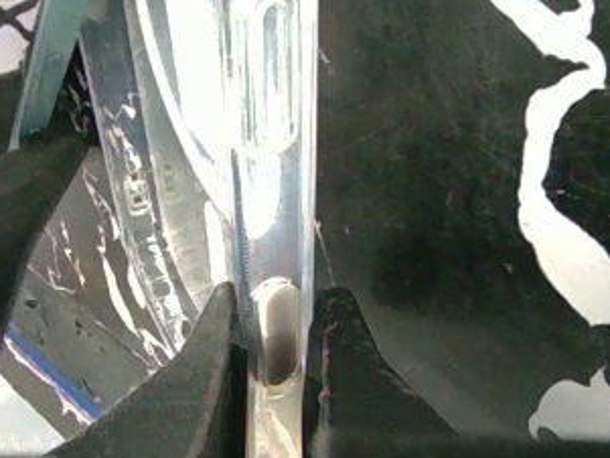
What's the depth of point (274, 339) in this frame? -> Approximately 5.0 inches.
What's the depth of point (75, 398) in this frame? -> Approximately 14.0 inches.
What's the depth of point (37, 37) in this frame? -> Approximately 6.7 inches.
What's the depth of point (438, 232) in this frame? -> Approximately 5.0 inches.
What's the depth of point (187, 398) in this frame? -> Approximately 3.7 inches.
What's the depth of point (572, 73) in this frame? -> Approximately 3.7 inches.
